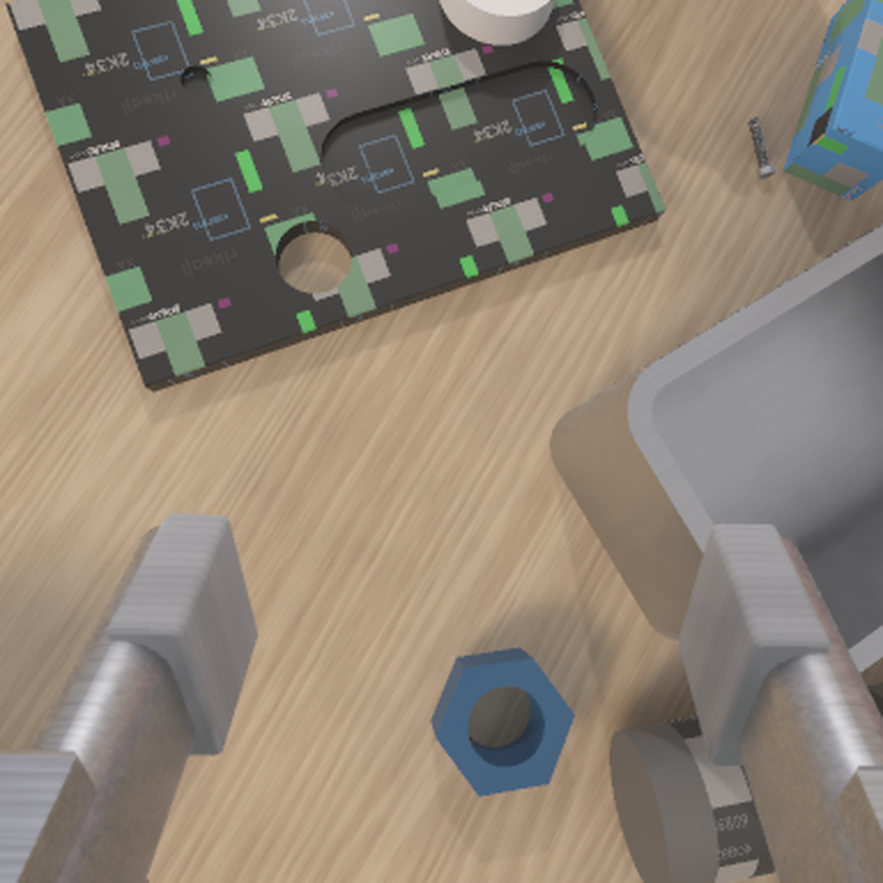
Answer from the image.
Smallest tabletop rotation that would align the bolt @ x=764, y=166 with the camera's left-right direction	79 degrees
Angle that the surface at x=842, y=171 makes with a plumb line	0 degrees
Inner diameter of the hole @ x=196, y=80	0.010 m
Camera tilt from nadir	9 degrees
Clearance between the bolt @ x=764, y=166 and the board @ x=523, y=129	0.045 m
